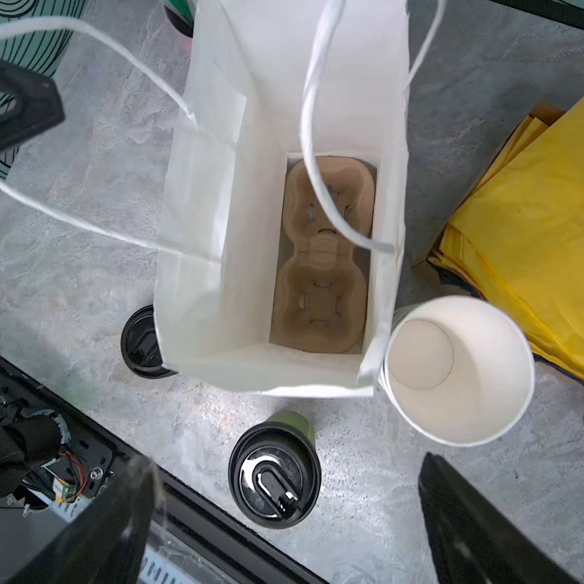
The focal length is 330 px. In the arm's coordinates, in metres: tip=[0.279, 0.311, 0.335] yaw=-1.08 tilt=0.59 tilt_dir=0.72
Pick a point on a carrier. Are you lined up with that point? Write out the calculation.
Carrier: pixel (321, 252)
Going straight down, the gripper lands at: (322, 362)
Gap right in the picture ≈ 0.001 m
Gap up in the picture ≈ 0.121 m
Picture right, in the arm's axes = (cos(yaw), sin(yaw)) = (cos(-1.08), sin(-1.08)) = (0.471, -0.882)
Picture up, in the arm's axes = (-sin(yaw), cos(yaw)) = (0.882, 0.471)
Move = gap right · picture right + gap up · picture up = 0.001 · (0.471, -0.882) + 0.121 · (0.882, 0.471) = (0.107, 0.056) m
New position = tip + move = (0.279, 0.311) + (0.107, 0.056) = (0.386, 0.367) m
Length of the move = √(0.107² + 0.056²) = 0.121 m
Lined up (within 0.02 m)? 0.121 ≥ 0.02, so no
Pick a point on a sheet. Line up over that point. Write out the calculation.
Sheet: pixel (579, 227)
Going straight down, the gripper lands at: (322, 362)
Gap right in the picture ≈ 0.268 m
Gap up in the picture ≈ 0.139 m
Picture right, in the arm's axes = (cos(yaw), sin(yaw)) = (cos(-1.08), sin(-1.08)) = (0.471, -0.882)
Picture up, in the arm's axes = (-sin(yaw), cos(yaw)) = (0.882, 0.471)
Move = gap right · picture right + gap up · picture up = 0.268 · (0.471, -0.882) + 0.139 · (0.882, 0.471) = (0.249, -0.171) m
New position = tip + move = (0.279, 0.311) + (0.249, -0.171) = (0.528, 0.140) m
Length of the move = √(0.249² + (-0.171)²) = 0.302 m
Already lined up (within 0.02 m)? 0.302 ≥ 0.02, so no
